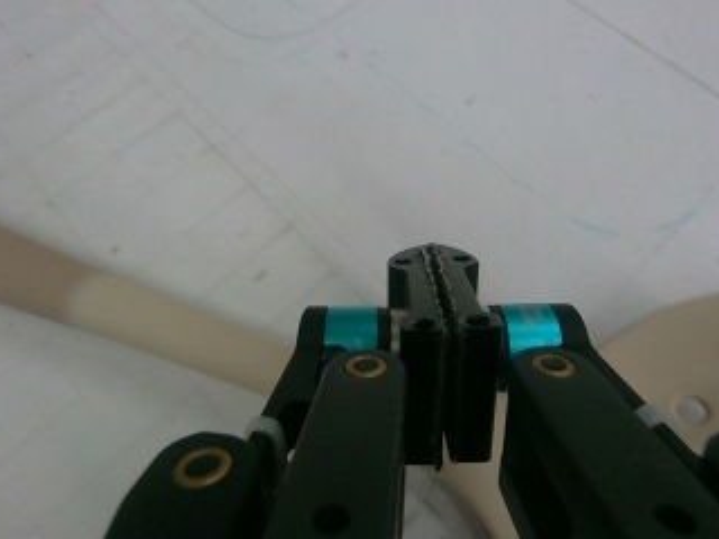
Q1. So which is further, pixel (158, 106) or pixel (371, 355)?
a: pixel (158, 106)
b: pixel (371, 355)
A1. a: pixel (158, 106)

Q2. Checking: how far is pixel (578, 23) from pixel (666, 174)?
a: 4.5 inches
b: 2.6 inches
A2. b: 2.6 inches

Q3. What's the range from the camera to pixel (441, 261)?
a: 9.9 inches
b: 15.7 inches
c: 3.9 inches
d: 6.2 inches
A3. c: 3.9 inches

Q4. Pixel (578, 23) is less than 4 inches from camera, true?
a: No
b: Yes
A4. a: No

